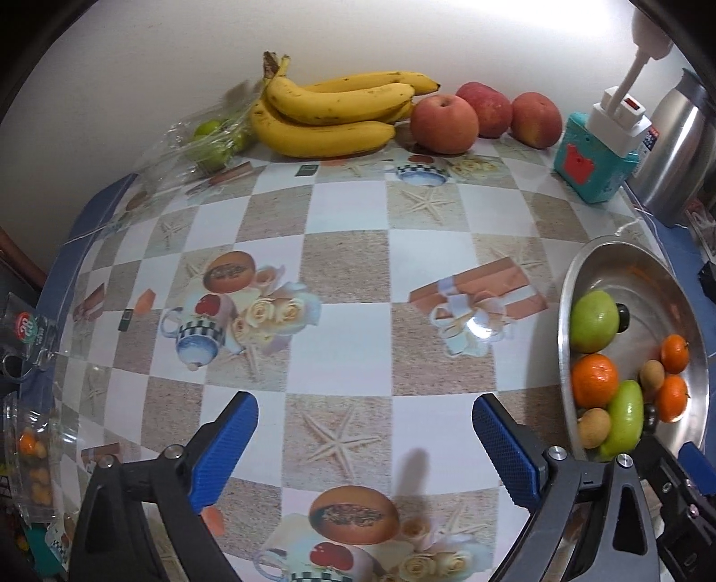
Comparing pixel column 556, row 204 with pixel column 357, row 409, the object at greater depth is pixel column 556, row 204.
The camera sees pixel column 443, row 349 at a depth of 16.8 centimeters.
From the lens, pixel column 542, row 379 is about 15.2 centimeters away.
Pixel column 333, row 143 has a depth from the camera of 23.9 centimeters.
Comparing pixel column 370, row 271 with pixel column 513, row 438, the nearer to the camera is pixel column 513, row 438.
